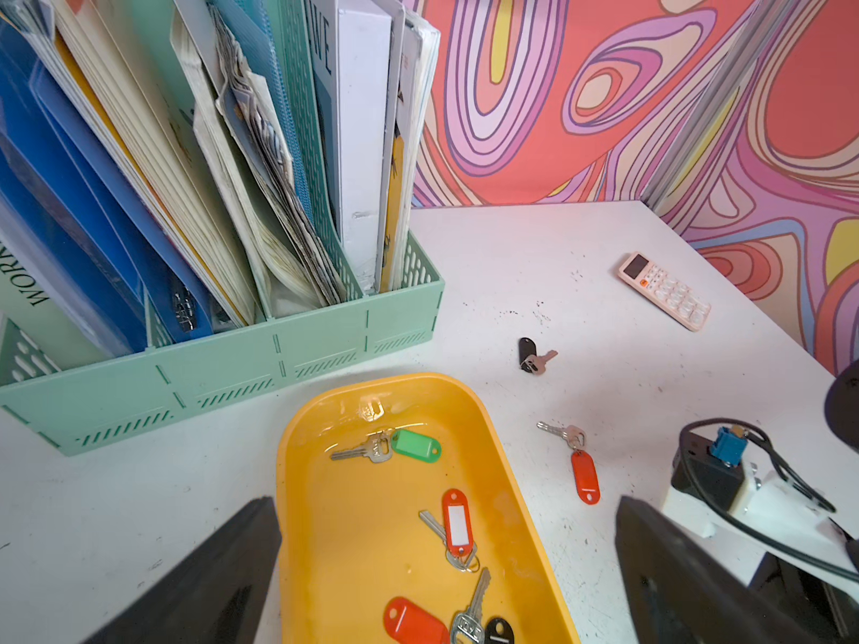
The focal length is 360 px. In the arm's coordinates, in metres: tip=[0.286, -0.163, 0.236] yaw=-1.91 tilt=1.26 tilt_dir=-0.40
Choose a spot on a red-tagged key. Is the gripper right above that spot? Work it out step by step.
Red-tagged key: pixel (454, 502)
Where the gripper would land: (382, 631)
Gap right in the image ≈ 0.053 m
Gap up in the image ≈ 0.083 m
Image right, in the arm's axes = (cos(yaw), sin(yaw)) = (cos(-1.91), sin(-1.91)) = (-0.333, -0.943)
Image up, in the arm's axes = (-sin(yaw), cos(yaw)) = (0.943, -0.333)
Move = gap right × image right + gap up × image up = 0.053 × (-0.333, -0.943) + 0.083 × (0.943, -0.333) = (0.061, -0.078) m
New position = tip + move = (0.286, -0.163) + (0.061, -0.078) = (0.347, -0.241) m
Distance to move = √(0.061² + (-0.078)²) = 0.099 m
Lined up (within 0.02 m)? 0.099 ≥ 0.02, so no
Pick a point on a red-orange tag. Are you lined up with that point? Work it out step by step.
Red-orange tag: pixel (587, 481)
Where the gripper would land: (382, 631)
Gap right in the image ≈ 0.186 m
Gap up in the image ≈ 0.109 m
Image right, in the arm's axes = (cos(yaw), sin(yaw)) = (cos(-1.91), sin(-1.91)) = (-0.333, -0.943)
Image up, in the arm's axes = (-sin(yaw), cos(yaw)) = (0.943, -0.333)
Move = gap right × image right + gap up × image up = 0.186 × (-0.333, -0.943) + 0.109 × (0.943, -0.333) = (0.041, -0.212) m
New position = tip + move = (0.286, -0.163) + (0.041, -0.212) = (0.327, -0.375) m
Distance to move = √(0.041² + (-0.212)²) = 0.216 m
Lined up (within 0.02 m)? 0.216 ≥ 0.02, so no
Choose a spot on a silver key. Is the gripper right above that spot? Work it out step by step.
Silver key: pixel (468, 620)
Where the gripper would land: (382, 631)
Gap right in the image ≈ 0.062 m
Gap up in the image ≈ 0.007 m
Image right, in the arm's axes = (cos(yaw), sin(yaw)) = (cos(-1.91), sin(-1.91)) = (-0.333, -0.943)
Image up, in the arm's axes = (-sin(yaw), cos(yaw)) = (0.943, -0.333)
Move = gap right × image right + gap up × image up = 0.062 × (-0.333, -0.943) + 0.007 × (0.943, -0.333) = (-0.014, -0.061) m
New position = tip + move = (0.286, -0.163) + (-0.014, -0.061) = (0.272, -0.224) m
Distance to move = √((-0.014)² + (-0.061)²) = 0.063 m
Lined up (within 0.02 m)? 0.063 ≥ 0.02, so no
